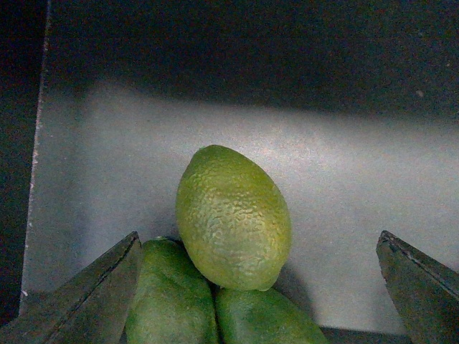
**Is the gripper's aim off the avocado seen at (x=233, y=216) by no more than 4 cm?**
Yes.

